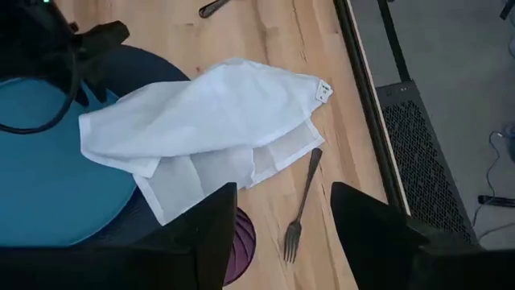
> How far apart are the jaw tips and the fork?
About 14.6 inches
